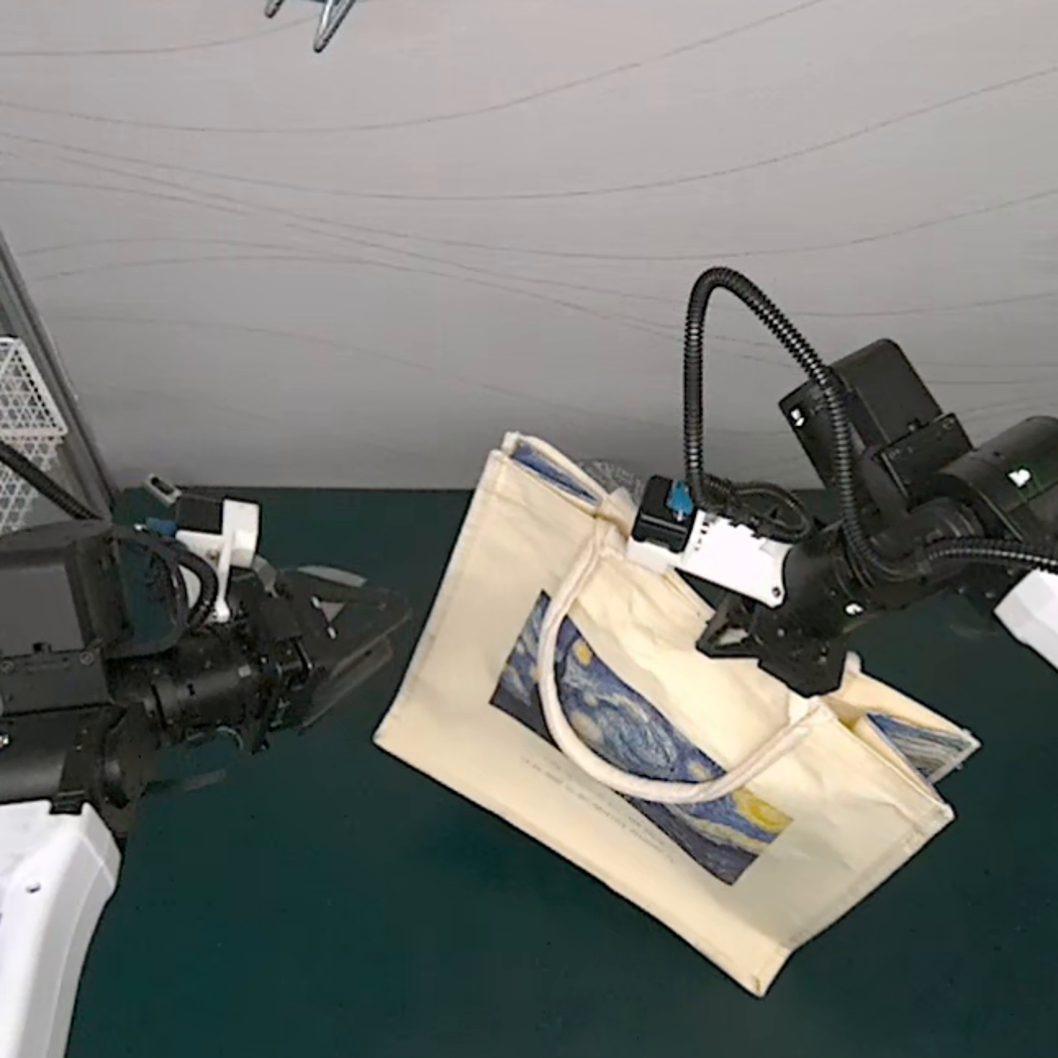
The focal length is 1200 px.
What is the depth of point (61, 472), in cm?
119.8
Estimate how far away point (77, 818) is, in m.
0.514
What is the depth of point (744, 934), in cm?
91.0
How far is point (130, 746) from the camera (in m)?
0.563
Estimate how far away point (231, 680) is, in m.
0.648
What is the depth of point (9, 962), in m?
0.465
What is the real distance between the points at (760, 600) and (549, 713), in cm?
21.4
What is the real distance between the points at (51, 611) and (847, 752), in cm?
43.5
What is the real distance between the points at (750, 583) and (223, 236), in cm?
62.4
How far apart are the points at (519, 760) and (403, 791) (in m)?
0.095
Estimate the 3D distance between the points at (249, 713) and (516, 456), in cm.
23.5
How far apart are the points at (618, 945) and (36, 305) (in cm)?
77.7
